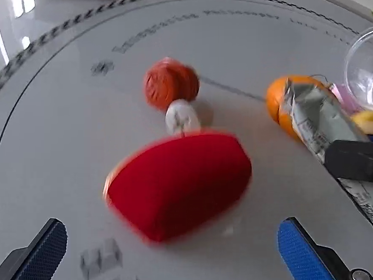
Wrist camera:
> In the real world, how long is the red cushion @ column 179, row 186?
7.9 cm, roughly.
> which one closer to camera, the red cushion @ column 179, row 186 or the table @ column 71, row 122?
Pretty sure it's the red cushion.
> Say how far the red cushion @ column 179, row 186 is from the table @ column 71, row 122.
~11.3 cm
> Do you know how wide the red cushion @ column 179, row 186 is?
I'd say 5.4 cm.
